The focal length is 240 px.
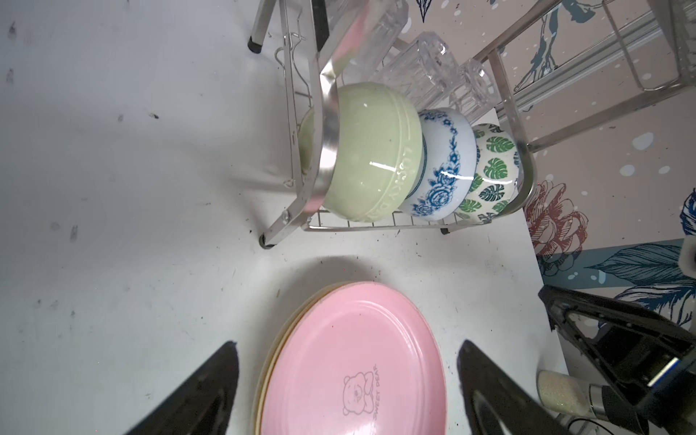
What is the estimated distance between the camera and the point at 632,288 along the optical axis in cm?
53.7

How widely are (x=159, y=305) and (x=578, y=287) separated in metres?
0.843

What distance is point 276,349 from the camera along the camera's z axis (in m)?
0.212

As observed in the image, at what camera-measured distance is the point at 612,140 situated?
572 mm

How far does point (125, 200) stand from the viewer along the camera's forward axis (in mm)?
198

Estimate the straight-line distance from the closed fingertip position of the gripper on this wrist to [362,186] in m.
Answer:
0.107

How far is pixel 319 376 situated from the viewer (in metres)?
0.229

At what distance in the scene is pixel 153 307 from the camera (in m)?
0.191

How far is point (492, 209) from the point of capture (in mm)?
299

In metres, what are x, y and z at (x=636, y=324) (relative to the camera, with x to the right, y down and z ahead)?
(0.225, 0.082, 0.190)

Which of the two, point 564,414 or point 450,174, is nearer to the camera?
point 450,174

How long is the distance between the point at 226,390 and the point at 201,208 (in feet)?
0.591

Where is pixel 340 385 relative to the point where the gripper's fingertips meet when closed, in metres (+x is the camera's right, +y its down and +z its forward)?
(-0.006, 0.106, 0.143)

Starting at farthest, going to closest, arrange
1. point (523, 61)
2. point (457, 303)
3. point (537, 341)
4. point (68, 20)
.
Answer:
point (523, 61), point (537, 341), point (457, 303), point (68, 20)

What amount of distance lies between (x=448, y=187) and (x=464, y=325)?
0.274 meters

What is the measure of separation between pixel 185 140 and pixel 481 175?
31.3cm

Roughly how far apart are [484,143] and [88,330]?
0.389 meters

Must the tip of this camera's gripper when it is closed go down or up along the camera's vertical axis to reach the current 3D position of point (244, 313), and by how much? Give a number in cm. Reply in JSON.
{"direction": "down", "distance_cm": 3.6}

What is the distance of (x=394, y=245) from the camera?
355 mm

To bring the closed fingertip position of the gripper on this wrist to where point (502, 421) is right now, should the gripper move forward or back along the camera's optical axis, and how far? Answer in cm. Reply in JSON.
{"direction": "back", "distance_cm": 2.5}

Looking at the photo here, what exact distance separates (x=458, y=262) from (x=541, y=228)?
16.83 inches

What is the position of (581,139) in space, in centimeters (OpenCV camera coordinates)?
(59.4, -17.2, 62.0)

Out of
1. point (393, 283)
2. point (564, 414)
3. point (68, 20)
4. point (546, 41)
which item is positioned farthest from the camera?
point (546, 41)

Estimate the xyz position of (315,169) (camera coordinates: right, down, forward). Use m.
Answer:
(-0.019, -0.024, 0.146)

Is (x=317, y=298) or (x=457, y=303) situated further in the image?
(x=457, y=303)

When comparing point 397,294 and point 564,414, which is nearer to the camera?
point 397,294

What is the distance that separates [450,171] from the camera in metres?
0.226
